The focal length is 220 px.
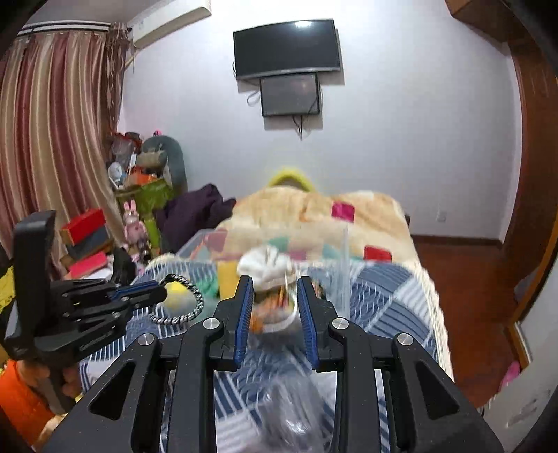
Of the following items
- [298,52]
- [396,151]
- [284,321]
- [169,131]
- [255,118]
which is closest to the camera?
[284,321]

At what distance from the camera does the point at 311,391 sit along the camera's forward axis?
17.3cm

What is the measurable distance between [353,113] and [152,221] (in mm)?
1407

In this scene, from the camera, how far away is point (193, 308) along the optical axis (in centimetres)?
23.5

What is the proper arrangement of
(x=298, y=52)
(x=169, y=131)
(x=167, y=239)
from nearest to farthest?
(x=167, y=239), (x=298, y=52), (x=169, y=131)

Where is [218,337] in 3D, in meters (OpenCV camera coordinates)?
(-0.021, 0.040, 0.073)

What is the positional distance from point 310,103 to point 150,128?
145.5 cm

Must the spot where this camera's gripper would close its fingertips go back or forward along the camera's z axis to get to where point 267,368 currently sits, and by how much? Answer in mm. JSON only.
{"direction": "forward", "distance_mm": 77}

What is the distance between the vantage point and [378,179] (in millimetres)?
1402

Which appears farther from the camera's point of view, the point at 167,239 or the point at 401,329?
the point at 167,239

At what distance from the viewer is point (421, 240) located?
1494 mm

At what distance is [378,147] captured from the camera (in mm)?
1296

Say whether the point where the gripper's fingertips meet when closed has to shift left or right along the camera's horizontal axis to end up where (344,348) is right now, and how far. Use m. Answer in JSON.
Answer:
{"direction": "right", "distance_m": 0.024}

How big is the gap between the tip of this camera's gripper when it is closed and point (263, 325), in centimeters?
7.7

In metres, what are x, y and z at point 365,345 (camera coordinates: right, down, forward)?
(0.032, 0.040, 0.063)

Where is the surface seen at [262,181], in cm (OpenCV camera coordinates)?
(-7.9, -38.9, 163.5)

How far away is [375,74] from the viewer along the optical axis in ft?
3.451

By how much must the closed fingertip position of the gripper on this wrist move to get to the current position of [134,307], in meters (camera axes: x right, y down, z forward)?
(-0.121, 0.030, 0.022)

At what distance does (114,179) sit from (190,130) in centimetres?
81.5

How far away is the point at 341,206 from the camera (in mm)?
755

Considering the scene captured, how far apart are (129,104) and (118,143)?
17.46 inches

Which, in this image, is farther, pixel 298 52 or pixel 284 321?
pixel 298 52

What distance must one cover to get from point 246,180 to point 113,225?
1216 millimetres

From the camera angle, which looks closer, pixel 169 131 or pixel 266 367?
pixel 266 367

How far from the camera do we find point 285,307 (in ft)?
0.641

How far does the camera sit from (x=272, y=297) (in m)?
0.209

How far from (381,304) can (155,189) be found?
5.551ft
